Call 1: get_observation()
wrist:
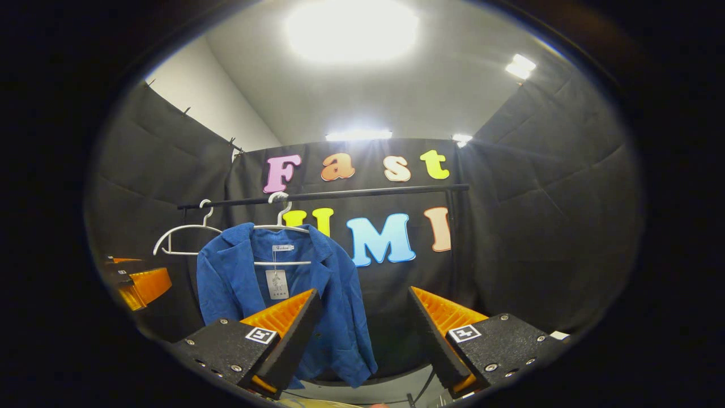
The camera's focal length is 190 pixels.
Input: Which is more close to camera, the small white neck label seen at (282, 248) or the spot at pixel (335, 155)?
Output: The small white neck label seen at (282, 248).
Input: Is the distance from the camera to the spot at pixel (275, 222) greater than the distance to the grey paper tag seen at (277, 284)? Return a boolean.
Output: True
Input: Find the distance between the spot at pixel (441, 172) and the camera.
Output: Approximately 112.8 cm.
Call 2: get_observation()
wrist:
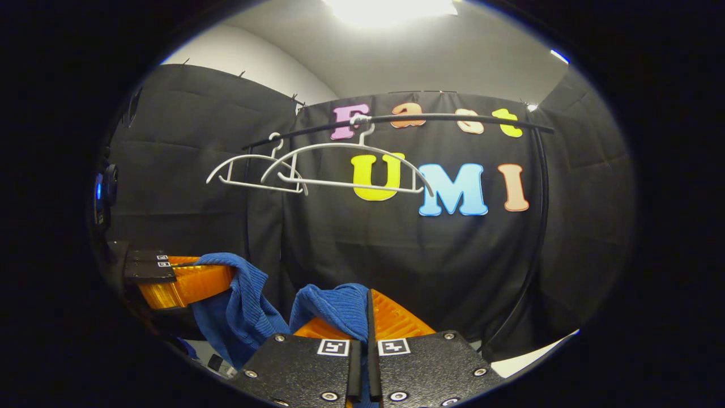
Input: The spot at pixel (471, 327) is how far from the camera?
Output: Approximately 71.3 cm.
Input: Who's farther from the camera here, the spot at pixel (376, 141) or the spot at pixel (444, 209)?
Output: The spot at pixel (376, 141).
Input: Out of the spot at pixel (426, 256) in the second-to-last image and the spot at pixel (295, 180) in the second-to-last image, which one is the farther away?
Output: The spot at pixel (295, 180) in the second-to-last image.
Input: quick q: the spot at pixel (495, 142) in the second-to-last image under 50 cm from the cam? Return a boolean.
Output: False
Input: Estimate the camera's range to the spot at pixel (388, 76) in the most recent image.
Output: Approximately 194.0 cm.
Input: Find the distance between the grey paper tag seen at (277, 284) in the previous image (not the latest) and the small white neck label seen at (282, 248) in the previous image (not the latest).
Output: Approximately 10.5 cm.
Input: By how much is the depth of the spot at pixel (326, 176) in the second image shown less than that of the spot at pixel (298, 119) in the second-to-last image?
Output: 126.6 cm.
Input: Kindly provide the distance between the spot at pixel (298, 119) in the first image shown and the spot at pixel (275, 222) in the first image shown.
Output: Approximately 216.3 cm.
